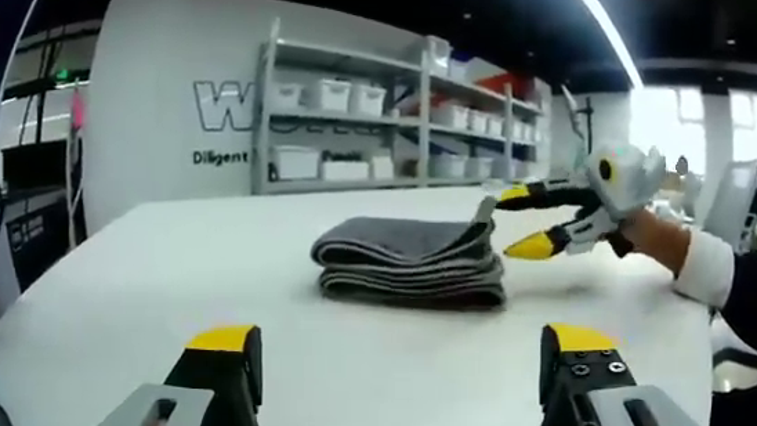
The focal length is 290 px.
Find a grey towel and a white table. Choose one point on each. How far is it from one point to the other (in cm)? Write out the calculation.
Grey towel: at (412, 260), depth ~ 26.1 cm
White table: at (363, 408), depth ~ 13.3 cm
Gap across the image ~ 7.0 cm
Depth gap = 26.1 - 13.3 = 12.8 cm
Distance = sqrt(gap across the image**2 + depth gap**2) = sqrt(7.0**2 + 12.8**2) = 14.6 cm
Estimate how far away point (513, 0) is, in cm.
269.1
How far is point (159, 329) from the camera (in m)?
0.165
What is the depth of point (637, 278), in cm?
27.9
